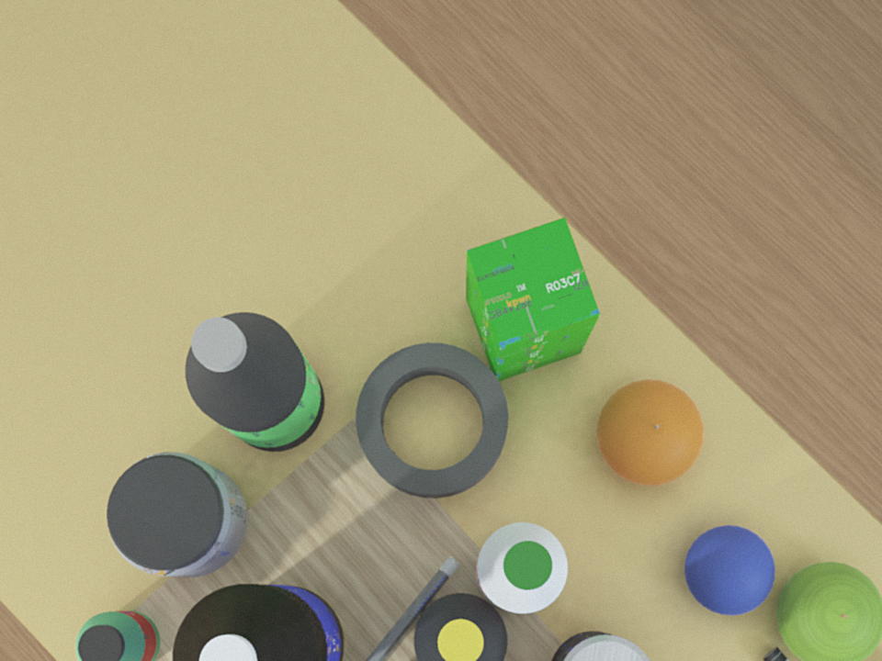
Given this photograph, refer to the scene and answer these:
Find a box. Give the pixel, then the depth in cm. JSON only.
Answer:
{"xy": [530, 298], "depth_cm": 107.3}

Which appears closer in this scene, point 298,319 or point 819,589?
point 819,589

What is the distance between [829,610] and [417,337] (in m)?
0.36

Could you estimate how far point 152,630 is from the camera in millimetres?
1196

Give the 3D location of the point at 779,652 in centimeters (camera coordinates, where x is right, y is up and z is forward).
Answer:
(24.9, -23.7, 119.9)

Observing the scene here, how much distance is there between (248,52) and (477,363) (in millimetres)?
316

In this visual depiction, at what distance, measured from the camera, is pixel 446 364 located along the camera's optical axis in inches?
47.23

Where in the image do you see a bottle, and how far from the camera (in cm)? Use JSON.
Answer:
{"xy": [521, 567], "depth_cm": 99.4}

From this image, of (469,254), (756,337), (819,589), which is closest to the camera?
(469,254)

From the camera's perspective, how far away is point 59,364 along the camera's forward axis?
1252 millimetres

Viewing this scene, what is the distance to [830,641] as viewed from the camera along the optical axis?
45.12 inches

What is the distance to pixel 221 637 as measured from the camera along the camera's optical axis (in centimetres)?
91.1

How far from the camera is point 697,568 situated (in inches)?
46.06

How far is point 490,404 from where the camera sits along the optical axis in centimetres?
119.4

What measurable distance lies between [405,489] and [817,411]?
848mm

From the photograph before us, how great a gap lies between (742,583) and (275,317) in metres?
0.40

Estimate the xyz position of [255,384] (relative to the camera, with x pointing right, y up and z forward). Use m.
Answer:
(-0.116, -0.034, 1.019)

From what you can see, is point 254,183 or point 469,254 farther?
point 254,183

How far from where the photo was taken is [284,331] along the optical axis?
106.1 centimetres
